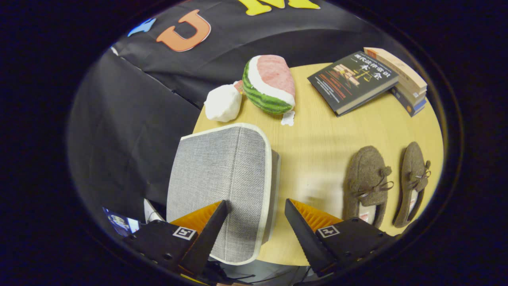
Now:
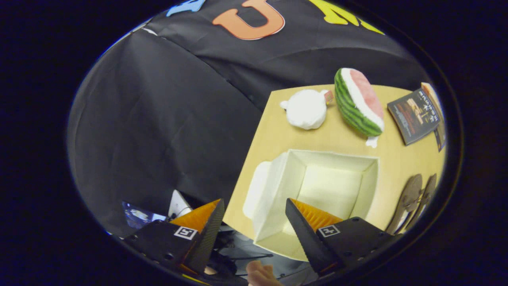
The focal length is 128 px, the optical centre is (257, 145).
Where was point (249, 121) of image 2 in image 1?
hidden
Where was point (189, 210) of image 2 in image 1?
[156, 214]
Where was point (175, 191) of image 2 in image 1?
[145, 200]
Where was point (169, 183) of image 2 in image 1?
[138, 192]
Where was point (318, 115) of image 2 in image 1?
[225, 105]
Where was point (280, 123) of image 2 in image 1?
[208, 121]
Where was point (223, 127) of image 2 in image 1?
[173, 133]
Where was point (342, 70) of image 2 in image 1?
[253, 58]
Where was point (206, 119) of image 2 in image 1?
[157, 128]
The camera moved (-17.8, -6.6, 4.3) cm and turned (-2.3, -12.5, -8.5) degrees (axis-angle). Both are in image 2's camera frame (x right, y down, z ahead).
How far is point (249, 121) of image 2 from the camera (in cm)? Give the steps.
Match in image 1: hidden, so can't triangulate
Depth: about 98.0 cm
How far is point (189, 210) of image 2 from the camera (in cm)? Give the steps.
Match in image 1: (156, 214)
Lens distortion: too large to triangulate
Depth: about 60.4 cm
